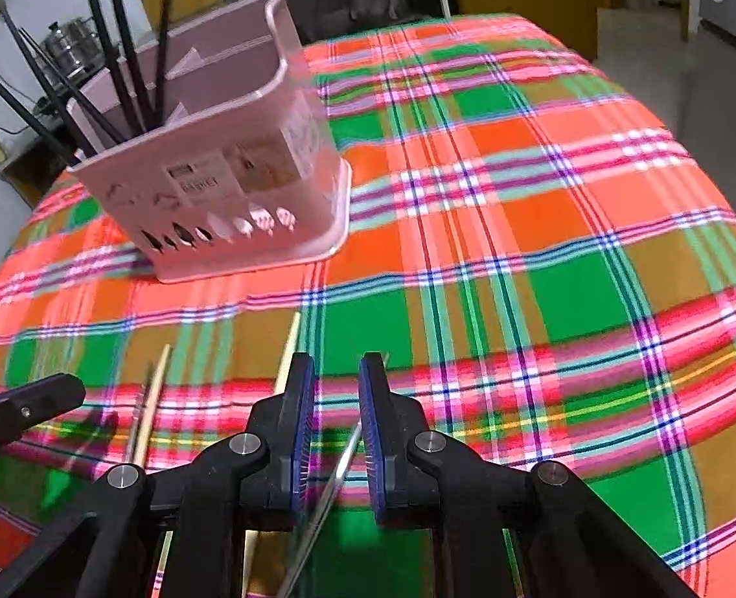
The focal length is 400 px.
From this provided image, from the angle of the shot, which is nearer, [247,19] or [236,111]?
[236,111]

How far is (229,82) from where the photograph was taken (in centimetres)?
18.6

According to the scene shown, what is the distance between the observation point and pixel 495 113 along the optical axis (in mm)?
274

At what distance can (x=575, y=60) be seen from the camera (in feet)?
0.968

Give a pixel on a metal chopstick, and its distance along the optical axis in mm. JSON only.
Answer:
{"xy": [330, 485], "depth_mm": 159}

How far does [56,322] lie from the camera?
0.261 meters

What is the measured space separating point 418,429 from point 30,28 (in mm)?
1968

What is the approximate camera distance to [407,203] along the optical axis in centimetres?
24.4

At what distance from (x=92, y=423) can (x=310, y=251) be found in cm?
18.2

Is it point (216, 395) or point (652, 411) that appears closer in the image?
point (652, 411)

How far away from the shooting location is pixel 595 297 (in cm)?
17.4

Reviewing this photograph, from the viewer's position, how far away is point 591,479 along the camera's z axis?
0.134m

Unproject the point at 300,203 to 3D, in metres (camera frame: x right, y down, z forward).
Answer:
(-0.036, -0.052, 0.209)

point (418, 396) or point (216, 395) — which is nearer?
point (418, 396)

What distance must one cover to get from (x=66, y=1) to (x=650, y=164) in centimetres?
190.9

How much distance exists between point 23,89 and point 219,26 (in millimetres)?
1746

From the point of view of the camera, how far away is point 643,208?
19.0 cm

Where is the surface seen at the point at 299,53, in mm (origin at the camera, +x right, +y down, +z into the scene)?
(-37, -138, 192)
